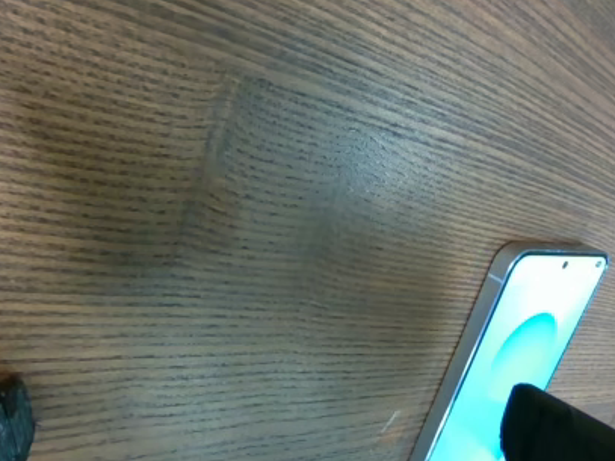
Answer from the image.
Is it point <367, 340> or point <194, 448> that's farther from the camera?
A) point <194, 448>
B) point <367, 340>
B
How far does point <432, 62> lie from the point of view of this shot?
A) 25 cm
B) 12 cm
B
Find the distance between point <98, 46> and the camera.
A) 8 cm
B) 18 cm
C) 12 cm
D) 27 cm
A
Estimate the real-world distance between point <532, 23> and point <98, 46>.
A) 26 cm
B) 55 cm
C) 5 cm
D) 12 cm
D
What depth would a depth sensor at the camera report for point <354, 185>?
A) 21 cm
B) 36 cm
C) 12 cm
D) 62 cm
C
